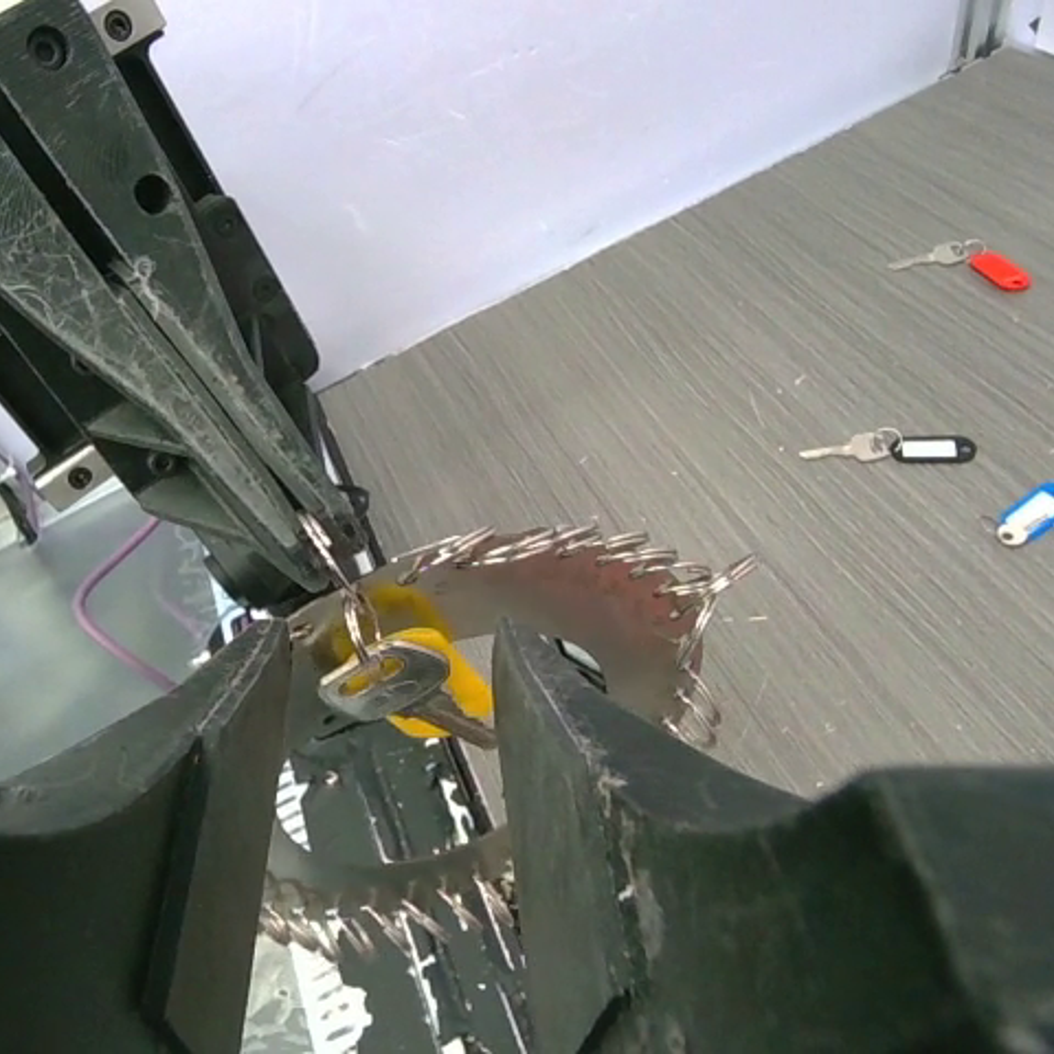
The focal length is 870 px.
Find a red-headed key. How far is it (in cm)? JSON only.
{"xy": [991, 264], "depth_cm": 62.5}
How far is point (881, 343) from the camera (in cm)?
62.0
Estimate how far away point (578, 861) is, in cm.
7.5
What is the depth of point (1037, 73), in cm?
73.5
